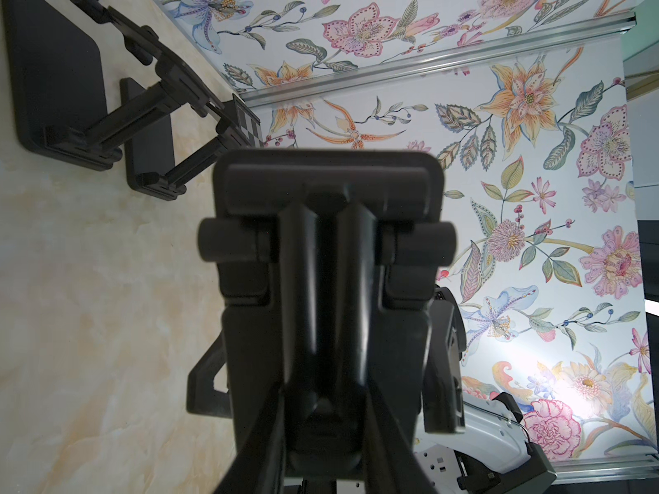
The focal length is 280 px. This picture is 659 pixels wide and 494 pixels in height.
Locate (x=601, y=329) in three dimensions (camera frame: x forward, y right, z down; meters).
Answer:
(0.737, 0.710, 0.201)

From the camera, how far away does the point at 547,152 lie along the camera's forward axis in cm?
70.9

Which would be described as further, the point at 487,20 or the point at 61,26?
the point at 487,20

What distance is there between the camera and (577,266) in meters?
0.73

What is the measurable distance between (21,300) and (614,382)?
1.15m

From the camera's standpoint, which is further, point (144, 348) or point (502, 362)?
point (502, 362)

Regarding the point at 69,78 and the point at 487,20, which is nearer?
the point at 69,78

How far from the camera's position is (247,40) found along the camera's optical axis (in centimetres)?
52.5

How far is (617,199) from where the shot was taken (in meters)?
0.71

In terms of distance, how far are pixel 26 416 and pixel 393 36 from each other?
2.448ft

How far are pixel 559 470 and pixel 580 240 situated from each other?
573 millimetres

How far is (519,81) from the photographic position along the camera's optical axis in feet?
2.30

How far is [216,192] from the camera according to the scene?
0.07 metres

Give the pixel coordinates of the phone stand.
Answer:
(328, 175)

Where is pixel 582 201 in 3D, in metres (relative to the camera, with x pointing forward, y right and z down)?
(0.713, 0.646, -0.109)

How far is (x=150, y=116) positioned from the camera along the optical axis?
218 mm

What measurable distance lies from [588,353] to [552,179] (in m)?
0.44

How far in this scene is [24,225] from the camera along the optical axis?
0.18 metres
